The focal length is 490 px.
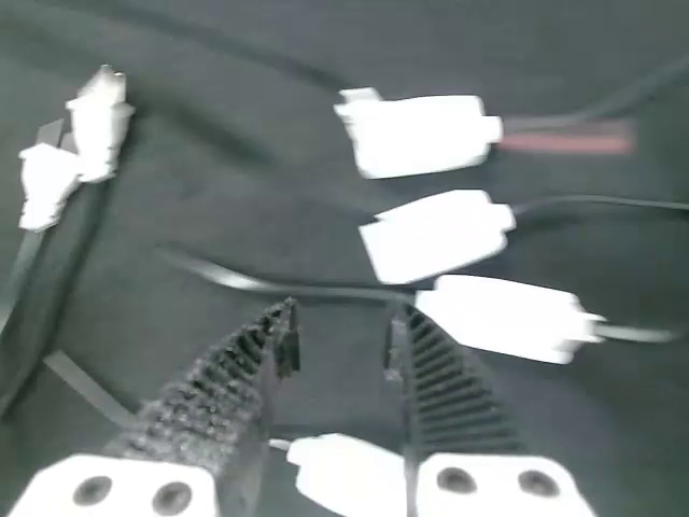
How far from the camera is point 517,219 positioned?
0.716 ft

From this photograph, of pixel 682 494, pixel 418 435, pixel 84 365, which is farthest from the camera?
pixel 84 365

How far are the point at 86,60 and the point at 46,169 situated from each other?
0.061m

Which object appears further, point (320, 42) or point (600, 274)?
point (320, 42)

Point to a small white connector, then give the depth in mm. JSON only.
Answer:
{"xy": [335, 469], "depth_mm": 191}

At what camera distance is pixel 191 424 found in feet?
0.289

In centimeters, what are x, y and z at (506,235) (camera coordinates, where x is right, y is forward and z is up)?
(7.5, 21.8, 0.7)

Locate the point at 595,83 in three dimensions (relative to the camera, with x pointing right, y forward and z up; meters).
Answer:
(0.116, 0.222, 0.076)

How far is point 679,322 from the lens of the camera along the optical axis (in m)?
0.206

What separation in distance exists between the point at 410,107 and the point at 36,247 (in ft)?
0.630

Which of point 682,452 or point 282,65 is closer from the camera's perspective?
point 682,452

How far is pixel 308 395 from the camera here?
21.9 centimetres

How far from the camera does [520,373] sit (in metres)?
0.210

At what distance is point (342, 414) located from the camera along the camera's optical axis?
21.6cm

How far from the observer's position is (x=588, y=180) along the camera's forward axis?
217 mm

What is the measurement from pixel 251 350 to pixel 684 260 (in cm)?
19.4

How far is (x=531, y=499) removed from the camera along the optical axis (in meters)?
0.073

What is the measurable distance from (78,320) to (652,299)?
260 mm
